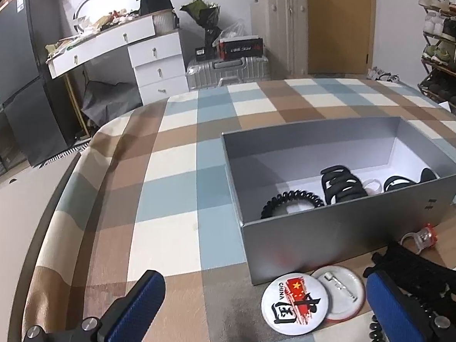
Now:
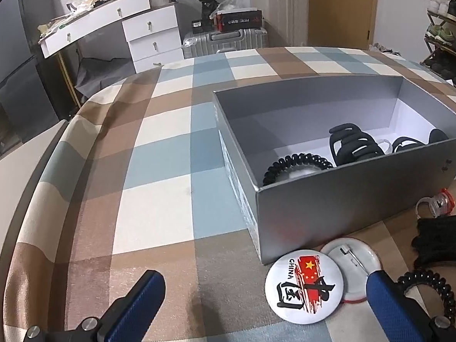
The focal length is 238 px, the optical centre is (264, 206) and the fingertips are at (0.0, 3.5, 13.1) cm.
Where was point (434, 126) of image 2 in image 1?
[426, 165]
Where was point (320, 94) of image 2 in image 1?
[319, 136]
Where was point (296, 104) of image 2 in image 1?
[295, 145]
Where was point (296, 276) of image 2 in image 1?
[287, 296]
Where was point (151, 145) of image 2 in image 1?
[160, 181]
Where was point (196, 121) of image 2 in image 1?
[201, 158]
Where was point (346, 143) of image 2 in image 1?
[334, 184]
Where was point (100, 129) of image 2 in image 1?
[111, 161]
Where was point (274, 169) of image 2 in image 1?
[272, 203]
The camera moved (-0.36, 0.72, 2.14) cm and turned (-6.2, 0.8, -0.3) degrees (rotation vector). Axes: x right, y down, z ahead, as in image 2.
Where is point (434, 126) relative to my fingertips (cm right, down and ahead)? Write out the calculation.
Same point in image 1: (426, 165)
Lens distortion: too large to triangulate
Depth ≈ 16.3 cm
Right of the camera ≈ 15.1 cm
Down from the camera ≈ -7.1 cm
From the fingertips = (right, down, depth) - fingertips = (15.1, -7.1, 16.3) - (0.0, 3.5, 13.1) = (15.1, -10.6, 3.2) cm
Between the fingers? no
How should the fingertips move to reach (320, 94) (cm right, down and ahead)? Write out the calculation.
Same point in image 1: (319, 136)
Lens distortion: too large to triangulate
Depth ≈ 16.9 cm
Right of the camera ≈ 4.4 cm
Down from the camera ≈ -8.9 cm
From the fingertips = (right, down, depth) - fingertips = (4.4, -8.9, 16.9) - (0.0, 3.5, 13.1) = (4.4, -12.4, 3.8) cm
Between the fingers? no
